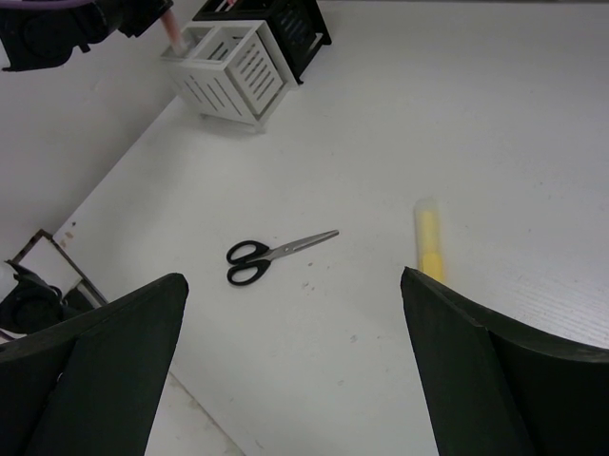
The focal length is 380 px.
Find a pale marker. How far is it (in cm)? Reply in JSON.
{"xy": [173, 33], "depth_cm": 56.9}
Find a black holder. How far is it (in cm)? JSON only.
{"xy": [295, 24], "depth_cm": 60.2}
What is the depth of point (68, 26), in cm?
39.8
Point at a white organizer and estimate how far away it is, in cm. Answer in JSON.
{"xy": [233, 76], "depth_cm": 54.4}
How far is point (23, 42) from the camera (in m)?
0.378
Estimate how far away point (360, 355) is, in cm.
38.6
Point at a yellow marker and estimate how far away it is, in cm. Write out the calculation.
Location: (430, 247)
Opposite edges: (416, 242), (440, 240)
Apparent size = sqrt((440 - 416)^2 + (242 - 240)^2) = 24 px
Real size: about 2.6 cm
Distance from the camera = focal length * real size / apparent size = 380 * 2.6 / 24 = 41.2 cm
